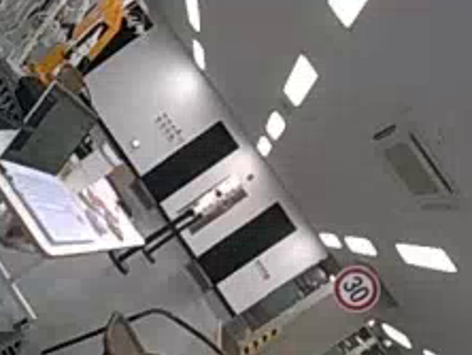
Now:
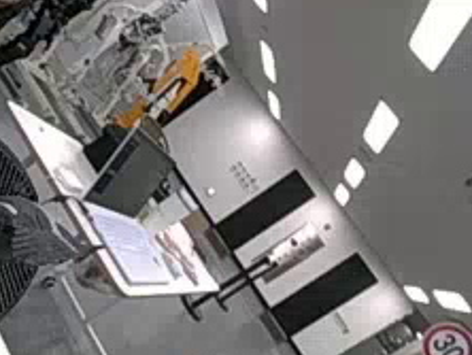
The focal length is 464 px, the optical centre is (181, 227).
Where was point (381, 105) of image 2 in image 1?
[301, 59]
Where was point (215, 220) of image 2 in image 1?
[141, 171]
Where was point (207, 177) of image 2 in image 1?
[131, 128]
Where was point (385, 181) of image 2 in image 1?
[304, 134]
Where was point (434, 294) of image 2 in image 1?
[346, 240]
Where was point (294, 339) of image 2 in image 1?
[219, 286]
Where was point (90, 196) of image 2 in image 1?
[7, 154]
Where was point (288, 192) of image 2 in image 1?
[212, 143]
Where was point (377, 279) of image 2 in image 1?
[295, 227]
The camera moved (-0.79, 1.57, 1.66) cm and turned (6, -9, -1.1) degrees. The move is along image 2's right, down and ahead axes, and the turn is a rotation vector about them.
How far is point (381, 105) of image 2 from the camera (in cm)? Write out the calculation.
Same point in image 1: (301, 59)
Lens distortion: small
Without the rotation = (301, 59) rotated by (-6, 9, 1.1) degrees = (380, 108)
Shift in y = 108 − 105 = 3 px, too small to triangulate
Estimated depth ≈ 459.2 cm
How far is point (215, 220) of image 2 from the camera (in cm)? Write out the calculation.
Same point in image 1: (141, 171)
Lens distortion: small
Without the rotation = (141, 171) rotated by (-6, 9, 1.1) degrees = (215, 220)
Shift in x = 215 − 215 = 0 px, too small to triangulate
Estimated depth ≈ 875.7 cm
